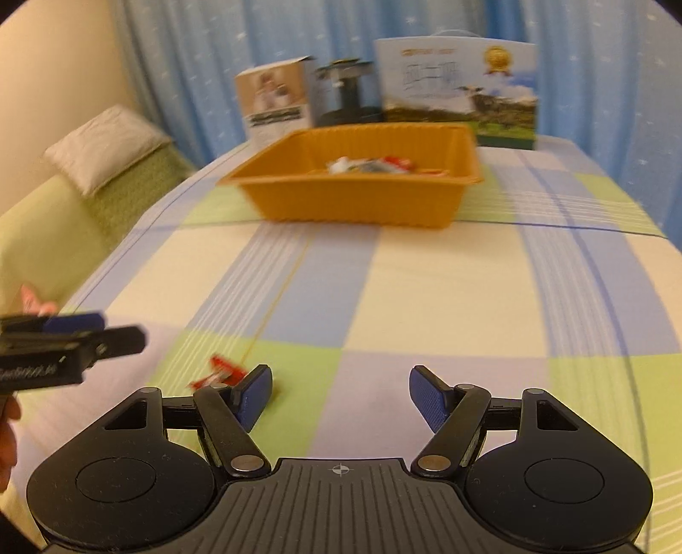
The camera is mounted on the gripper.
Seen from the camera, the surface at (406, 143) lies at a depth of 403 mm.
The distance between the camera and the surface at (336, 33) comes out to 640 mm.
The camera sees the red-wrapped snack at (220, 373) at a depth of 197 mm.
Between the surface at (286, 392) and the surface at (449, 115), the lens is nearest to the surface at (286, 392).
The distance from the camera to the surface at (139, 110) is 1154 mm.
The surface at (469, 296) lies at roughly 237 mm from the camera.
